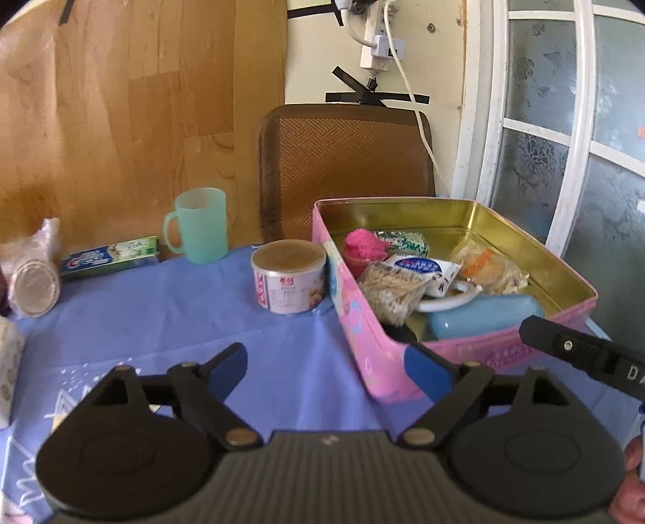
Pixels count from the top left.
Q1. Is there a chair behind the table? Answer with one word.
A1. Yes

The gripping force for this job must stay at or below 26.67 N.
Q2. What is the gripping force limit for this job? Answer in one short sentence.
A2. The gripping force limit is 26.67 N.

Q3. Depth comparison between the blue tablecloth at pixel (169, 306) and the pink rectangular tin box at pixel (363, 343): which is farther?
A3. The blue tablecloth.

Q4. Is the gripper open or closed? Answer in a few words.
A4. The gripper is open.

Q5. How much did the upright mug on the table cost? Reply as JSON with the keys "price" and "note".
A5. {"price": null, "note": "The price can't be told from the photo."}

